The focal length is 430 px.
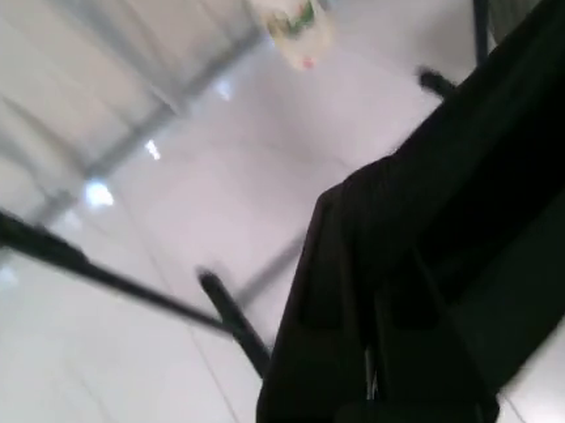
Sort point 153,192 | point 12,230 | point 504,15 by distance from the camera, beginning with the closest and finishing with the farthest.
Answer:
point 12,230 → point 504,15 → point 153,192

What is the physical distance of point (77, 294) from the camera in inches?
45.88

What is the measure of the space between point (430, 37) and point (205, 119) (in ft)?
2.251

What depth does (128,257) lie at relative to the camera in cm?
116.4

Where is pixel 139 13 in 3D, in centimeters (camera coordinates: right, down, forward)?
(-38.7, -54.0, 117.5)

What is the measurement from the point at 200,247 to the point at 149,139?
0.474 meters

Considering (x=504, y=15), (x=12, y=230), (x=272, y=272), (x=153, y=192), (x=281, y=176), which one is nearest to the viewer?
(x=12, y=230)

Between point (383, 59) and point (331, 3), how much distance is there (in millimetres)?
344

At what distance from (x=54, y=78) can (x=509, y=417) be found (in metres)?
1.249

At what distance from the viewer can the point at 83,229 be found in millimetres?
1290

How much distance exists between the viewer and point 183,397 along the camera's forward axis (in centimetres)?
90.7

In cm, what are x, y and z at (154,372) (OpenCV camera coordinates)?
(-28.0, 35.7, 96.2)

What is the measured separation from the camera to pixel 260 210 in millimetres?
1058

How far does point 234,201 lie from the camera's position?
3.627ft

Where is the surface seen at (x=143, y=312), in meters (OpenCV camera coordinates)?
(-0.335, 0.245, 1.056)

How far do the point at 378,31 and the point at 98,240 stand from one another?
99.5cm

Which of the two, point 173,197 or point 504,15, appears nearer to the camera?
point 504,15

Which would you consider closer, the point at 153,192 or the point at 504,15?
the point at 504,15

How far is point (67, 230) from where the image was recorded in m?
1.315

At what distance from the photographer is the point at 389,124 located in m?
1.025

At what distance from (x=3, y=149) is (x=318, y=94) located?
0.858 meters

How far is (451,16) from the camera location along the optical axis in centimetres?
110.6

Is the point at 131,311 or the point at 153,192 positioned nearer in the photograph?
the point at 131,311
